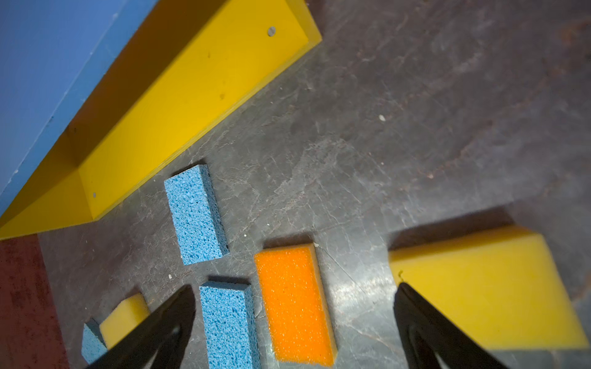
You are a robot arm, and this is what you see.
quick one: does the blue board @ (64, 40) move right or left to get to the thick yellow sponge @ (487, 277)? Return JSON. -> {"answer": "right"}
How should the gripper move laterally to back off from the blue sponge @ (189, 190): to the right or to the left? Return JSON. -> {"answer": "right"}
Someone wants to drag the blue board @ (64, 40) to the orange sponge @ (302, 337). Do they drag it right or left in the picture? Return JSON. -> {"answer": "right"}
From the camera's point of view, does the blue sponge @ (189, 190) need to move closer or farther to get to the blue board @ (64, 40)? Return JSON. -> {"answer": "closer"}
Seen from the camera, does the blue sponge @ (189, 190) have to move closer or farther to get over to the thick yellow sponge @ (487, 277)? Return JSON. -> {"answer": "closer"}
Does the blue board @ (64, 40) have to move farther from or closer to the camera to get to the orange sponge @ (302, 337)? Return JSON. -> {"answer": "farther"}
On screen, must the blue sponge @ (189, 190) move down or up to reach the thick yellow sponge @ (487, 277)? Return JSON. -> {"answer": "down"}
For the blue board @ (64, 40) to reach the orange sponge @ (302, 337), which vertical direction in the image does it need to move? Return JSON. -> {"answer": "down"}
